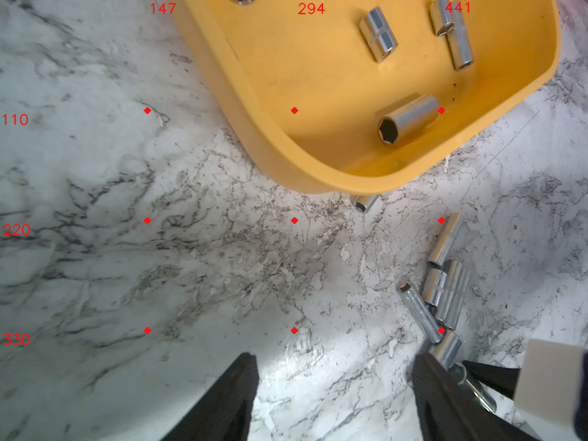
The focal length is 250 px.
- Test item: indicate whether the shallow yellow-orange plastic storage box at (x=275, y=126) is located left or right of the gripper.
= left
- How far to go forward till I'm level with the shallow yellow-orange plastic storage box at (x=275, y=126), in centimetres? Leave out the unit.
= 1.8
